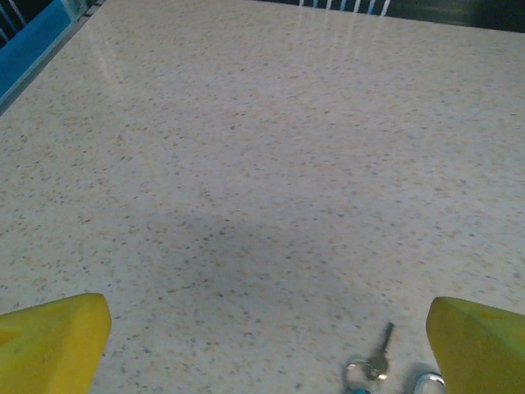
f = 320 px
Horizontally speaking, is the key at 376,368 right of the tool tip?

Yes

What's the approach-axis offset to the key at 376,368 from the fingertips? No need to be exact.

About 58 millimeters

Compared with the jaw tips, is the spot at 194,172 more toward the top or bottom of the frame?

Top

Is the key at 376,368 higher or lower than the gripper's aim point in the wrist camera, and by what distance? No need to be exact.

109 millimeters down

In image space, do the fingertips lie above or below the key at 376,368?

Above

